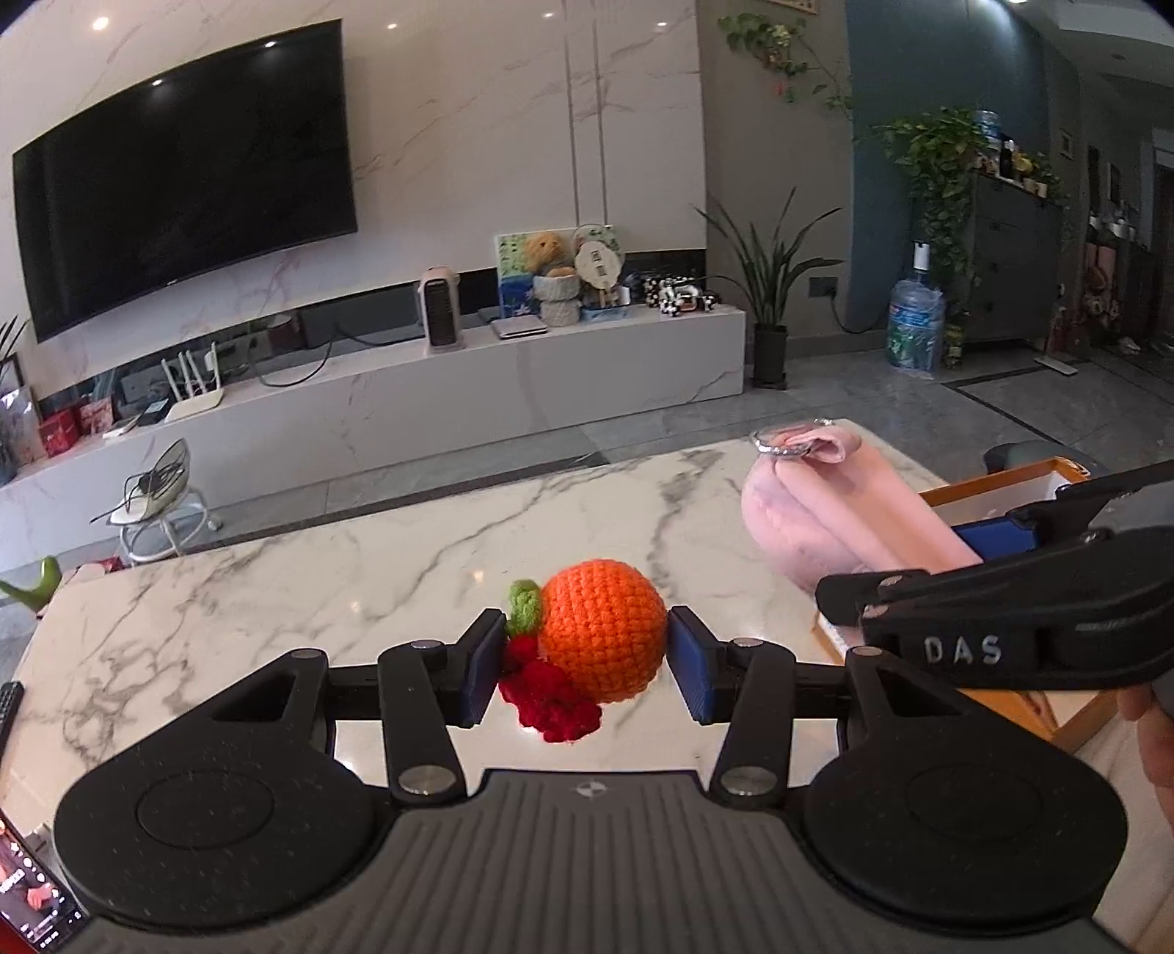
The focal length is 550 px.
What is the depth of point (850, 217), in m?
2.01
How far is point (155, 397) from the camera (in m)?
1.39
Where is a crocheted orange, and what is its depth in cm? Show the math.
Pixel: (605, 617)
Edges: (596, 702), (608, 560)
Apparent size = sqrt((608 - 596)^2 + (702 - 560)^2) = 143 px
Actual size ≈ 3.8 cm
Distance from the camera = focal length * actual size / apparent size = 550 * 3.8 / 143 = 14.6 cm
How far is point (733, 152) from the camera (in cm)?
172.5
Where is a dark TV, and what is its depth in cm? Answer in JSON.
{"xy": [221, 160], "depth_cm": 108.8}
